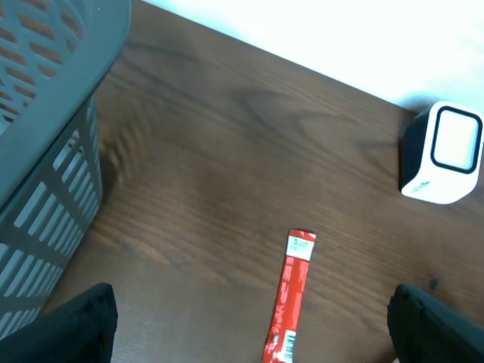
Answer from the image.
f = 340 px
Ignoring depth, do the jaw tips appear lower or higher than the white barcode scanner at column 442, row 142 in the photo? Lower.
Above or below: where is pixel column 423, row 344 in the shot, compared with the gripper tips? Below.
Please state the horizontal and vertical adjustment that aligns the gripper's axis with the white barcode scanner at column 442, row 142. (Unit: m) 0.253 metres to the right and 0.082 metres down.
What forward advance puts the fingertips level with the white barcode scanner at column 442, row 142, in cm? 36.0 centimetres.
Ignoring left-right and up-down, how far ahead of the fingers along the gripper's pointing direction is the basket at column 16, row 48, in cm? 19.4 centimetres.
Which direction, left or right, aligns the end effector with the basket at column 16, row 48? Left.
